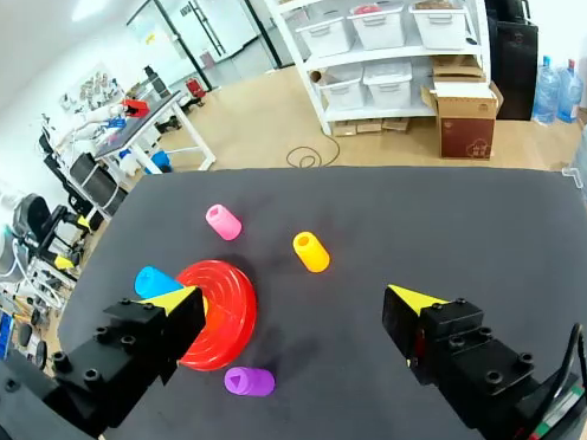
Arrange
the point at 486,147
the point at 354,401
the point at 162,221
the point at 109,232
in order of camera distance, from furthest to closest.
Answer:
the point at 486,147 → the point at 109,232 → the point at 162,221 → the point at 354,401

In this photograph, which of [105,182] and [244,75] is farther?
[244,75]

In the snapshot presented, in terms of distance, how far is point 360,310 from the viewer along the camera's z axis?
271mm

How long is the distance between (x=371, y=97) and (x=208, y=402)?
180.3 centimetres

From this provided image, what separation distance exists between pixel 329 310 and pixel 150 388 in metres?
0.332

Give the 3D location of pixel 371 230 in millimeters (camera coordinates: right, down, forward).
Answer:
(104, 14, 326)

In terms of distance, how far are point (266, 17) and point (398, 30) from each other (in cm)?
250.2

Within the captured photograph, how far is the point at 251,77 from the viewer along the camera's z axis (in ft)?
11.122

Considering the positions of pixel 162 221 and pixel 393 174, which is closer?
pixel 393 174

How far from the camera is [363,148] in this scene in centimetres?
154.1

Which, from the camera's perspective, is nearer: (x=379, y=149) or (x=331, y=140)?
(x=379, y=149)

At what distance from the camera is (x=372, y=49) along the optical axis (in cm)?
113.5

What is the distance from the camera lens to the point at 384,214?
0.331 meters

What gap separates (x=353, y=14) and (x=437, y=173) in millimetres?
1262

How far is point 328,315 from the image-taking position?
0.283 meters

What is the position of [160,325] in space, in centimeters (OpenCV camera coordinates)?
(-4.3, 3.5, 6.8)

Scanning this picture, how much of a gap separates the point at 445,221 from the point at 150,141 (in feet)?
12.080

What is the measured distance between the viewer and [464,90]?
94.4 centimetres

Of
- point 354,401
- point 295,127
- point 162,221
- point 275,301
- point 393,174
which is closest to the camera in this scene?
point 354,401

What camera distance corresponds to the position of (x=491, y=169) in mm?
288

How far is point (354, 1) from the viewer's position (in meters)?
1.154

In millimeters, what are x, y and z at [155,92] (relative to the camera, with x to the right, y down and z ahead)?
(-1993, -1771, 2841)

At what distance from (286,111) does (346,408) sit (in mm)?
2354
